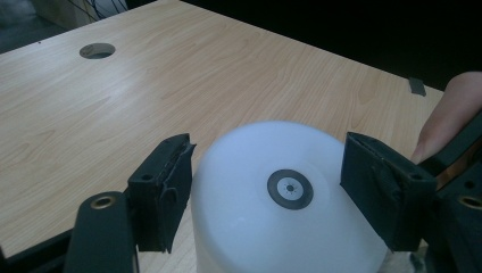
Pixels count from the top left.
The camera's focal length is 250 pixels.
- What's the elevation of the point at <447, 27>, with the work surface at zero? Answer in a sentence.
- Relative to the work surface, the height of the point at <447, 27> is 6.5 cm.
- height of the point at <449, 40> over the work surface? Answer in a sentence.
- Relative to the work surface, the height of the point at <449, 40> is 4.8 cm.
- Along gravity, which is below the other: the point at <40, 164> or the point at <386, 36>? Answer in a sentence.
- The one that's lower is the point at <40, 164>.
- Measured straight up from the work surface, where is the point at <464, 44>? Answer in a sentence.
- Measured up from the work surface, the point at <464, 44> is at 4.9 cm.
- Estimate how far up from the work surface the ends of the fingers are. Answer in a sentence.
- The fingertips are 12.0 cm off the work surface.
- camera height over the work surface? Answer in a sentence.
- The camera is 20.5 cm above the work surface.
